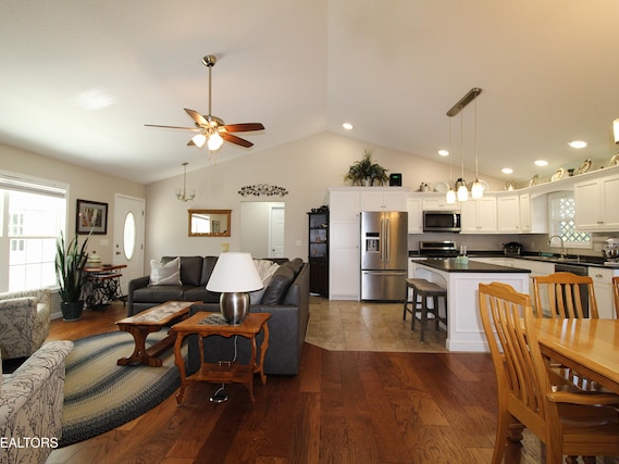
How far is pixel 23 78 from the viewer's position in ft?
8.92

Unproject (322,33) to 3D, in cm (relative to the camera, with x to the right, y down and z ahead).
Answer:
(15, -221, 337)

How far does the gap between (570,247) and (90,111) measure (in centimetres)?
720

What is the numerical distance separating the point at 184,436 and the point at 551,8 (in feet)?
13.0

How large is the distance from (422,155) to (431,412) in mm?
5422

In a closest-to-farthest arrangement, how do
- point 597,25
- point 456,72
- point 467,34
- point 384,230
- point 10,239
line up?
point 597,25 < point 467,34 < point 456,72 < point 10,239 < point 384,230

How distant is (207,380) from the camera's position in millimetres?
2144

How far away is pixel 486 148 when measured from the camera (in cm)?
498

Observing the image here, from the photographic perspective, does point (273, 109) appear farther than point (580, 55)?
Yes

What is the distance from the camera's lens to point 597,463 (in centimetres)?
160

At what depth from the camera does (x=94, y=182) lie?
5234mm

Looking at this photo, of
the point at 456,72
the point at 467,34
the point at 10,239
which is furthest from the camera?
the point at 10,239

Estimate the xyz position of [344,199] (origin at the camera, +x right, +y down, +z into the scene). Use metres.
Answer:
(0.67, -0.63, 5.85)

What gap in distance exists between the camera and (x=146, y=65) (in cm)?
300

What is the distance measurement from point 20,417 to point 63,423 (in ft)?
2.42

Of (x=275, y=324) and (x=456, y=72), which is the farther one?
(x=456, y=72)

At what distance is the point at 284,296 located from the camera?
9.08 ft

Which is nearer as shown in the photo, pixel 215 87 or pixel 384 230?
pixel 215 87

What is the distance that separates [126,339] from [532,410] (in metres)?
3.78

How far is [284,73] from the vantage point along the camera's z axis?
155 inches

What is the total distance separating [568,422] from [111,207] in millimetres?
6645

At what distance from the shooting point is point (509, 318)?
1397mm

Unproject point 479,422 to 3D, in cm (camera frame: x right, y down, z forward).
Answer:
(111, 125, 199)
